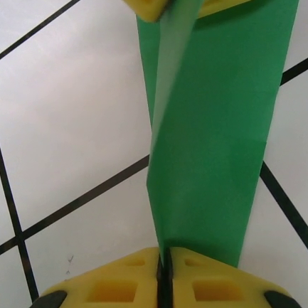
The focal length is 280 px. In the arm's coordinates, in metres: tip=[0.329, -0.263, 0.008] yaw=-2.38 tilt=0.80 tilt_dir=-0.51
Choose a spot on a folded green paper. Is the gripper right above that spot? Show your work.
Folded green paper: at (213, 128)
Going straight down, the gripper lands at: (169, 260)
Error right in the image ≈ 0.018 m
Error up in the image ≈ 0.045 m
Image right, in the arm's axes = (cos(yaw), sin(yaw)) = (cos(-2.38), sin(-2.38)) = (-0.724, -0.690)
Image up, in the arm's axes = (-sin(yaw), cos(yaw)) = (0.690, -0.724)
Move = error right × image right + error up × image up = 0.018 × (-0.724, -0.690) + 0.045 × (0.690, -0.724) = (0.018, -0.045) m
Target = tip + move = (0.329, -0.263) + (0.018, -0.045) = (0.347, -0.308) m
Distance to move = √(0.018² + (-0.045)²) = 0.048 m
Lined up (within 0.02 m)? 0.048 ≥ 0.02, so no
